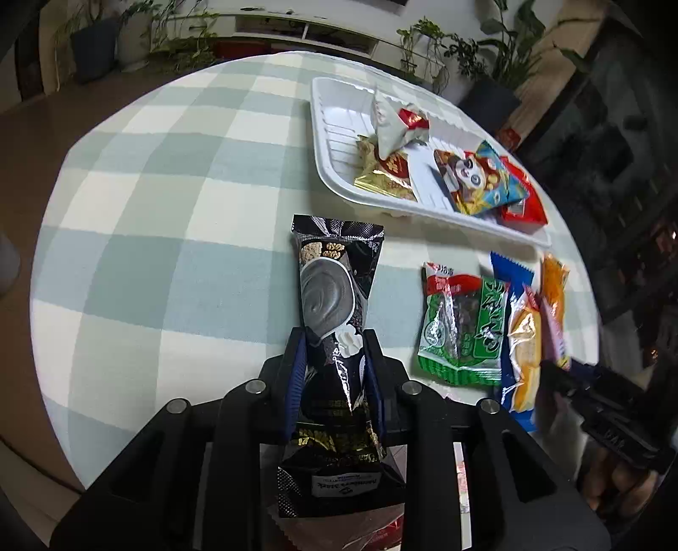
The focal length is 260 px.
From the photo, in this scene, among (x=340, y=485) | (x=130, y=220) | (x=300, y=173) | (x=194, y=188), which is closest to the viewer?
(x=340, y=485)

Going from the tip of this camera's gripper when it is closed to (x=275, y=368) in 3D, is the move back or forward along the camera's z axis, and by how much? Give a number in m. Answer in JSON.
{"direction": "back", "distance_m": 0.040}

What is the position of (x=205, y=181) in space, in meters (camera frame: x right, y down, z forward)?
(-0.084, -0.059, 0.152)

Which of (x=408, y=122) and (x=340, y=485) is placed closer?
(x=340, y=485)

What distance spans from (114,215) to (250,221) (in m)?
0.094

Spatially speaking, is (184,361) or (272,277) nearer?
(184,361)

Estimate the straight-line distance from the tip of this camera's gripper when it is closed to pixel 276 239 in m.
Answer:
0.063

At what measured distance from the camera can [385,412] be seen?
70 mm

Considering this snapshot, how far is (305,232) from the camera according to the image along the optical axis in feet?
0.427

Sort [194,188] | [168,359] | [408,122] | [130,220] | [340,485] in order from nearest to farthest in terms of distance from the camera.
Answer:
[340,485] < [168,359] < [130,220] < [194,188] < [408,122]

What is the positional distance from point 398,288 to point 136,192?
0.599ft

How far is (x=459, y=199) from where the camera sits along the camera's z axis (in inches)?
8.42

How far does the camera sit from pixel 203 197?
5.73 inches

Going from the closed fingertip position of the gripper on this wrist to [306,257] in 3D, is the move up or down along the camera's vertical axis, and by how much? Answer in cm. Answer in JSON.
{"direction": "up", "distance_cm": 4.1}

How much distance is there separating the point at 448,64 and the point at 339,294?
7.350ft

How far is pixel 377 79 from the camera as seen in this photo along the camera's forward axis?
0.345 m

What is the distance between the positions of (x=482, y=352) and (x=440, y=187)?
0.158 metres

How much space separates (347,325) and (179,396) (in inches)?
3.23

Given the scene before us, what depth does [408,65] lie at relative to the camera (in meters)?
1.384

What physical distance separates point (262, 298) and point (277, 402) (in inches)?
2.53

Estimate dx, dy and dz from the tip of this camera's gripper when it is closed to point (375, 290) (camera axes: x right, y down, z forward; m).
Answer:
(0.025, -0.023, 0.019)

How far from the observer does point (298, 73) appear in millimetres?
283

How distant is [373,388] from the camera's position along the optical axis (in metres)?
0.081

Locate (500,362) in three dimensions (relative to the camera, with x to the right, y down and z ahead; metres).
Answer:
(0.105, 0.057, 0.130)

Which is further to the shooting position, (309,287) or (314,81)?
(314,81)

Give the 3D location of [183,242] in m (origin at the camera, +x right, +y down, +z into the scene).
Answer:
(-0.082, -0.015, 0.128)

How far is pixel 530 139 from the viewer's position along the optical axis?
180.9 centimetres
